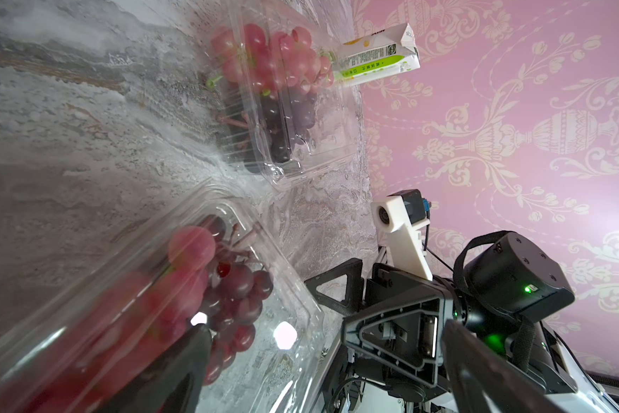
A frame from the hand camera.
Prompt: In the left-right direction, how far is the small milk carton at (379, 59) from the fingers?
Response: Right 2.8 inches.

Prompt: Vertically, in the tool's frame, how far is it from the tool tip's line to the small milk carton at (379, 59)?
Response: Up 3.9 inches.

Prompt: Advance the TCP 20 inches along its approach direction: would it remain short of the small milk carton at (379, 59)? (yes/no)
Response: No.

